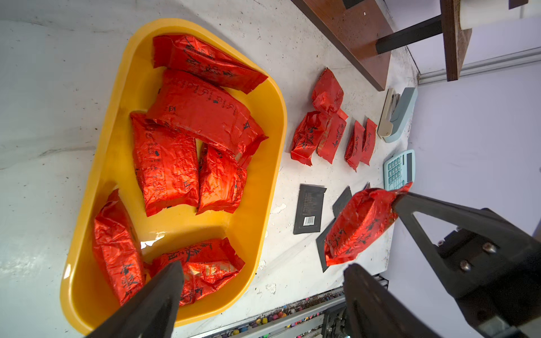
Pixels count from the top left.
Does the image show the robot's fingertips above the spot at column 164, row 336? Yes.
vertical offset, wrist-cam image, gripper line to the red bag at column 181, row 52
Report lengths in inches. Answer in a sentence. In the tool frame, the red bag at column 181, row 52's up/down displacement from the approach line is 3.8 inches up.
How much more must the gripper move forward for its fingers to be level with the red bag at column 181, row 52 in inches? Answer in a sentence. The remaining forward travel before the fingers are even with the red bag at column 181, row 52 is 5.0 inches.
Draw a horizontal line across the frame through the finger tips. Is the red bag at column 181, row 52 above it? Yes.
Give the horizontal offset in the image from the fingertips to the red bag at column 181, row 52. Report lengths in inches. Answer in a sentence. The left/right gap between the gripper fingers and the red bag at column 181, row 52 measures 2.9 inches left.
